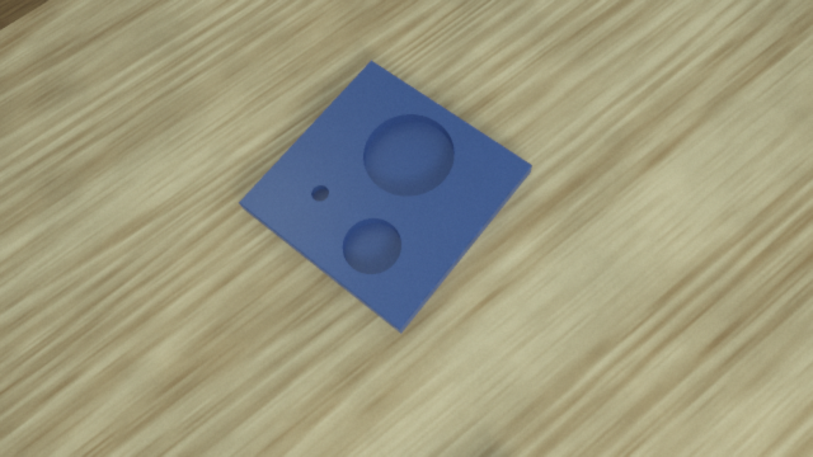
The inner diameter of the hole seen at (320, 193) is 8 mm.
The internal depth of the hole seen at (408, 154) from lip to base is 6 mm.
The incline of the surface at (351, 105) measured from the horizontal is 0 deg.
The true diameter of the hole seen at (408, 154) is 42 mm.
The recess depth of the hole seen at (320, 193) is 4 mm.
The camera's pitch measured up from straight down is 21 deg.
